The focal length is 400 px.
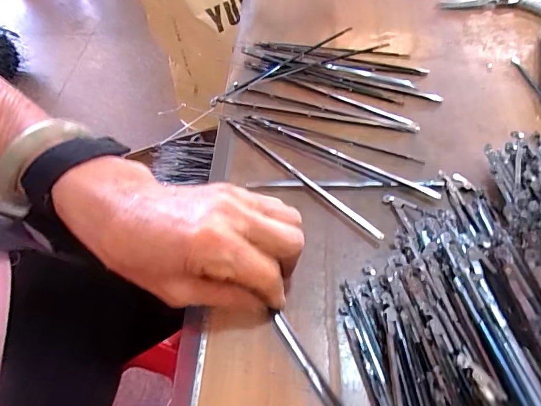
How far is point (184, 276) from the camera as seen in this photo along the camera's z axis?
234 millimetres

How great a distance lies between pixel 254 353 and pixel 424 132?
23.6 cm

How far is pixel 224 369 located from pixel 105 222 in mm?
119

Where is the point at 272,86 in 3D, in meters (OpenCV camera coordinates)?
(0.004, -0.118, 0.394)

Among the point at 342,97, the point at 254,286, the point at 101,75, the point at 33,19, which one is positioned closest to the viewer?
the point at 254,286

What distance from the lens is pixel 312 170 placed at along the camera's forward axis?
334mm

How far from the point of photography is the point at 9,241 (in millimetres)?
362

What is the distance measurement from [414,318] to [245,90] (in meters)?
0.26

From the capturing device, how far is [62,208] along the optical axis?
0.25m

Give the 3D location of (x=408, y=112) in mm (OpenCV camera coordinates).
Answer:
(133, -87, 364)

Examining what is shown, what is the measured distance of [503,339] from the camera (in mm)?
203

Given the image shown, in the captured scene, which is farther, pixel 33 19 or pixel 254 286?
pixel 33 19

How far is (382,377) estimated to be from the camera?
0.24 m

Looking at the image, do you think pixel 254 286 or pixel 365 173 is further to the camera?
pixel 365 173

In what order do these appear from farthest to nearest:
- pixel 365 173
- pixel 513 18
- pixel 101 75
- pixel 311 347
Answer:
pixel 101 75
pixel 513 18
pixel 365 173
pixel 311 347

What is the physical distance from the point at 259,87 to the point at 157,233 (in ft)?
0.71

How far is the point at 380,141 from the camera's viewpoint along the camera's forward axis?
0.35 meters

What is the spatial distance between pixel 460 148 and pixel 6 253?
0.41m

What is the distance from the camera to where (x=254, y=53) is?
0.41 metres

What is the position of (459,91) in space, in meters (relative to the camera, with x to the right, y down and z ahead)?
(0.188, -0.111, 0.371)

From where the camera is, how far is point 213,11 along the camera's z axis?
747mm

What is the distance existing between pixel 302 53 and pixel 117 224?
0.27 meters

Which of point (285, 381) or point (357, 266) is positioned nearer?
point (285, 381)
